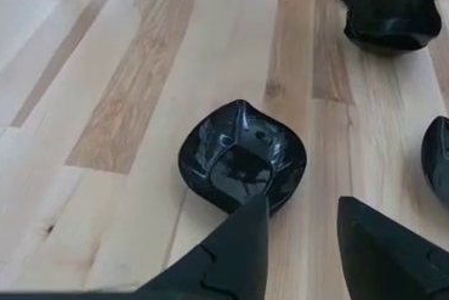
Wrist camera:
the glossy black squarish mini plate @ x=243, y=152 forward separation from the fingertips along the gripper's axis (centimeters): 17.4
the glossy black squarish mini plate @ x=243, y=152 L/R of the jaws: left
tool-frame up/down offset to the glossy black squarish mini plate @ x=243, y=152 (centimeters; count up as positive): -5.2
